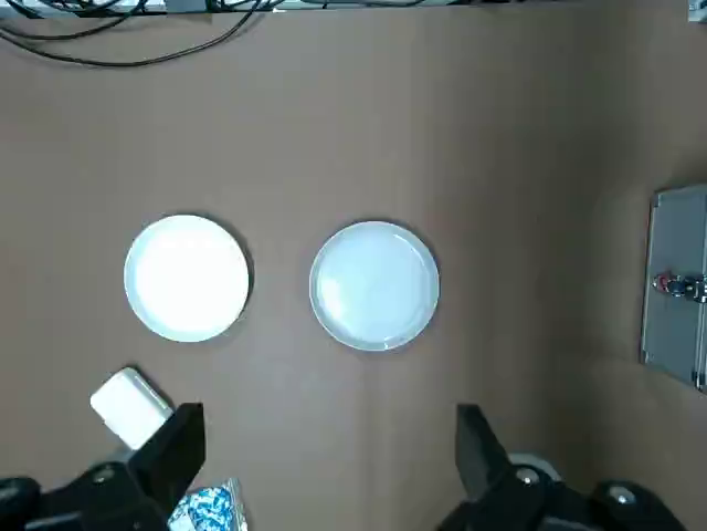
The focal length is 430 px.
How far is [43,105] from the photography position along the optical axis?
2.051 feet

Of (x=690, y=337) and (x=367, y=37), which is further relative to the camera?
(x=367, y=37)

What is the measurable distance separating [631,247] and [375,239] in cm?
37.0

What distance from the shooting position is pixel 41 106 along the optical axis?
0.62m

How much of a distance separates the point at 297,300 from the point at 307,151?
0.22 metres

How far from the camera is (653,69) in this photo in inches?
23.33

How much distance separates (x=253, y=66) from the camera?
0.61 metres

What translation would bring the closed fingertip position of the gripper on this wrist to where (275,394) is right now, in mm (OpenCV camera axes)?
(-112, 134, 489)

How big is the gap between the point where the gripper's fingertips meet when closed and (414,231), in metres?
0.49

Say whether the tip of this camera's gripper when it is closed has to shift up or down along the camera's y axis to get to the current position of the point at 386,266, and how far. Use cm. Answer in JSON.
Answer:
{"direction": "up", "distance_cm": 5.9}

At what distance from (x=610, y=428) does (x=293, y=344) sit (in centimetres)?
48.9

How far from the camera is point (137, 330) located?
645 mm

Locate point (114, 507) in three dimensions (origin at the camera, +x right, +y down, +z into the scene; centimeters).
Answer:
(-4.6, 4.5, 8.1)

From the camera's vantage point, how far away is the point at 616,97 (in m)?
0.60

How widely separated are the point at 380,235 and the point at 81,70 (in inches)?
19.62

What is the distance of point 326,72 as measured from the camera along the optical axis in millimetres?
608

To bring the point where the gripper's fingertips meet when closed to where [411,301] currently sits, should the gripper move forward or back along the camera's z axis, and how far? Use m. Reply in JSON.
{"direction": "forward", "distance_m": 0.467}

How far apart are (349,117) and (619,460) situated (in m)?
0.65

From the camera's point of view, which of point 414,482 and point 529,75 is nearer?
point 529,75

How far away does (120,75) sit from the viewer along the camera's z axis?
0.62 m

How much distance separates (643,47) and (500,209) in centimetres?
29.5

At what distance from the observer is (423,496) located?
649 millimetres

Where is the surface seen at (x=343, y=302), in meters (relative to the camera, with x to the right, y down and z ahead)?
(-0.018, 0.045, 0.625)

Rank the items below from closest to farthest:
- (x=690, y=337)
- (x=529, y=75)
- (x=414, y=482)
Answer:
(x=690, y=337)
(x=529, y=75)
(x=414, y=482)

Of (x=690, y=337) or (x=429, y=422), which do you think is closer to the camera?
(x=690, y=337)

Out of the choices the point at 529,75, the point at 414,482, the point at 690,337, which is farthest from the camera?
the point at 414,482

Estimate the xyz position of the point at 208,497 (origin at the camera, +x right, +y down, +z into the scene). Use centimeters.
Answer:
(-22.3, 34.1, 64.4)
